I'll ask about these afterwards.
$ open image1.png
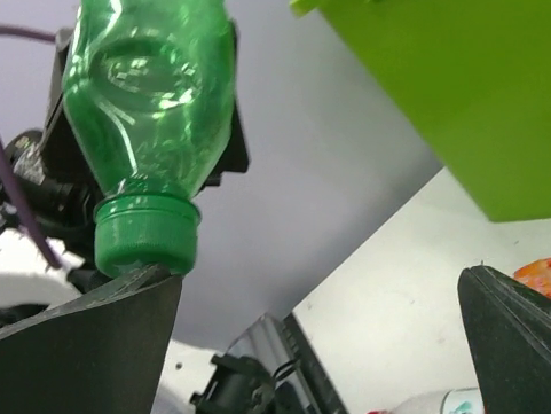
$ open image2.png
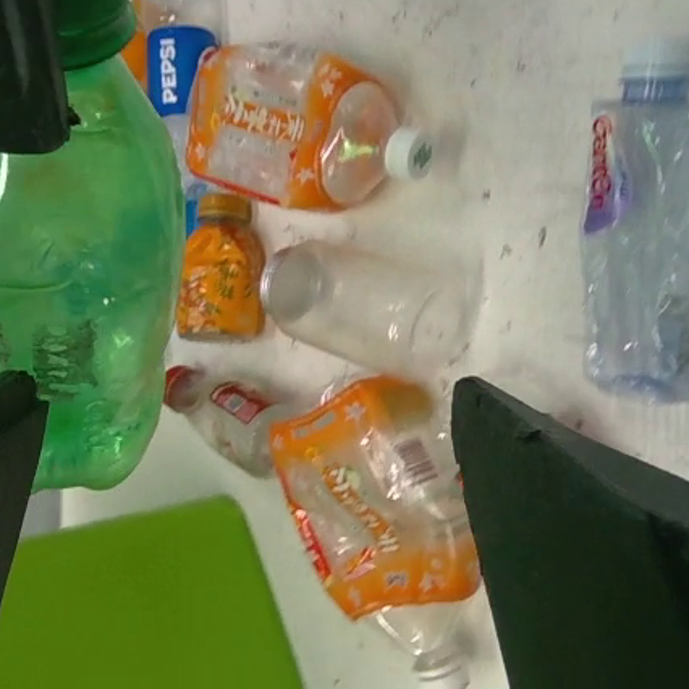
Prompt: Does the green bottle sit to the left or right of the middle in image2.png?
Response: Left

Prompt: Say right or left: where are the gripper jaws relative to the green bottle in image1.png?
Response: Right

